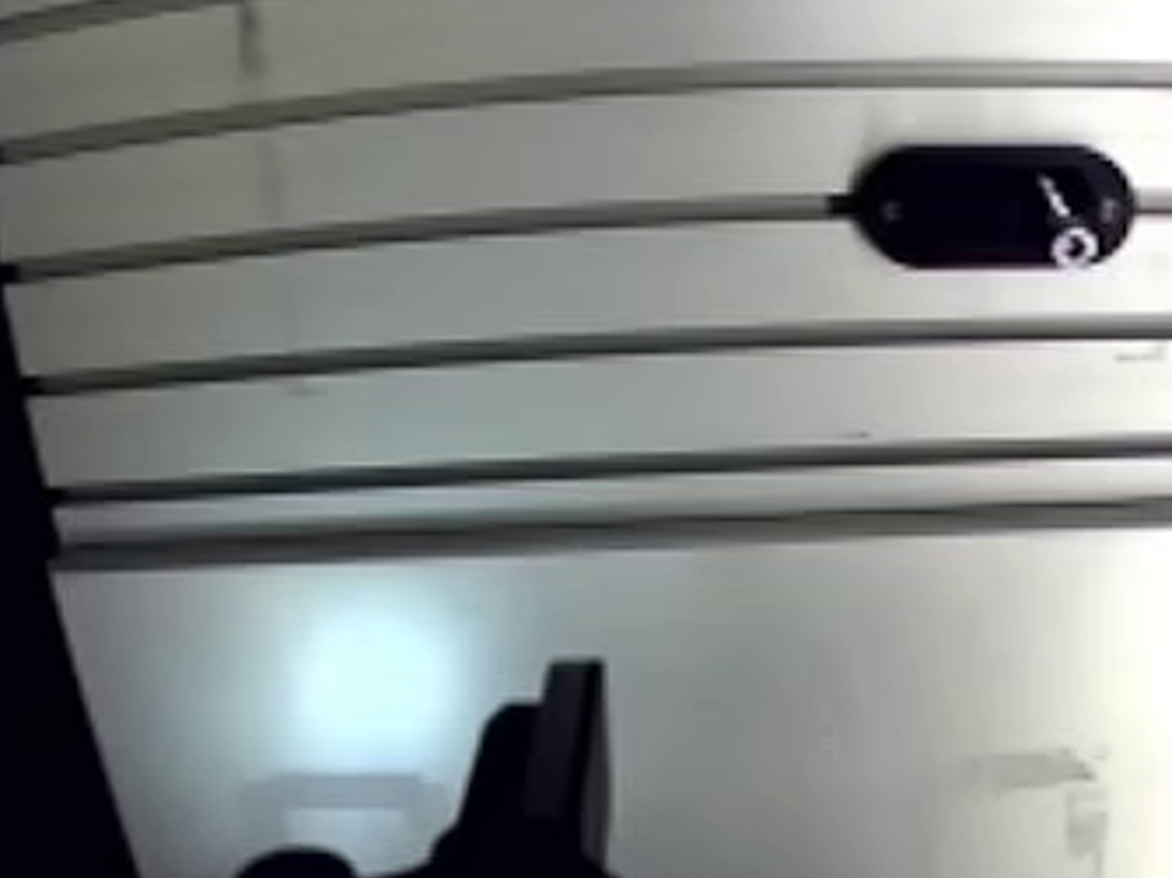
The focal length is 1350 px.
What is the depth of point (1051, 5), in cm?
45.6
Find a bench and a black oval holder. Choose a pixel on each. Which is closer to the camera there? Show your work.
Bench: pixel (620, 561), depth ≈ 53.5 cm
Black oval holder: pixel (974, 208), depth ≈ 47.4 cm
Depths: 47.4 < 53.5
Answer: black oval holder
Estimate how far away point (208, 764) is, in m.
0.57
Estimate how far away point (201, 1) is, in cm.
45.8
